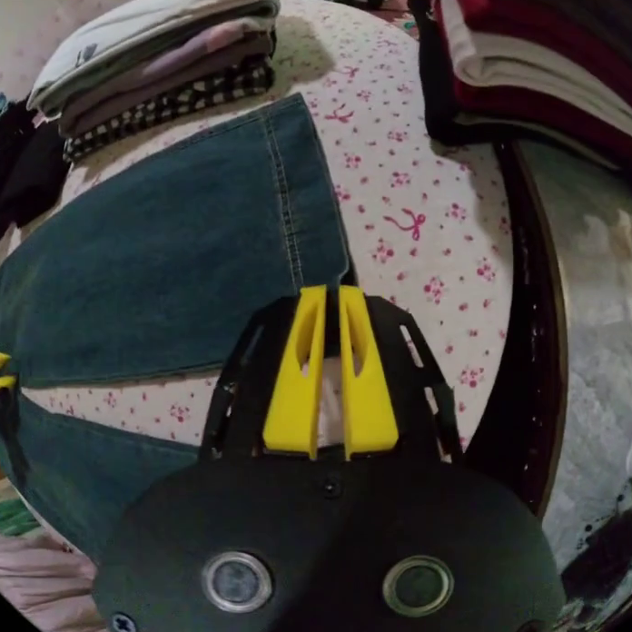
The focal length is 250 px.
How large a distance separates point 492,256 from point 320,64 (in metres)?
0.326

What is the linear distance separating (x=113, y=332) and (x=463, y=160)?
1.296 ft

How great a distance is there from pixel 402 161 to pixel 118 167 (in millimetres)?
371

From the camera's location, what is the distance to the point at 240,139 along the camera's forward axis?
8.47 inches

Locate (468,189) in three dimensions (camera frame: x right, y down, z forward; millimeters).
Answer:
(145, -117, 195)

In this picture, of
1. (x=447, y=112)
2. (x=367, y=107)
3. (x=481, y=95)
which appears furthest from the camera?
(x=367, y=107)

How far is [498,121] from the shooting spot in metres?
0.148

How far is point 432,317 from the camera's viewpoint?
18.9 cm

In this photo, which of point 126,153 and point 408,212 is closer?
point 408,212

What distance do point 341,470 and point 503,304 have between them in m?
0.206

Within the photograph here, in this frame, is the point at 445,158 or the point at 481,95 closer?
the point at 481,95

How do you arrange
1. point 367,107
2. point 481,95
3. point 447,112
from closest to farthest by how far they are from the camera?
point 481,95, point 447,112, point 367,107

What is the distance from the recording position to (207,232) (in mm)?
206

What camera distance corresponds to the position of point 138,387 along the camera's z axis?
212 millimetres

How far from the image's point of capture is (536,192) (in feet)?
0.505

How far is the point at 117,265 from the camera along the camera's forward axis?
8.54 inches

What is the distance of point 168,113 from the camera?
243mm

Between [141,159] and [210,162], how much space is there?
0.135 metres

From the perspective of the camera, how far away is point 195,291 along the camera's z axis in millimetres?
204

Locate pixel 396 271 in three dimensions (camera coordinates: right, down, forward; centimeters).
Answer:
(6.5, -3.5, 19.6)

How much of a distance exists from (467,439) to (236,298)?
22.2cm

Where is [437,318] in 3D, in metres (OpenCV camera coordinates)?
(0.096, 0.003, 0.188)

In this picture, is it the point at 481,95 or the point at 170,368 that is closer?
the point at 481,95
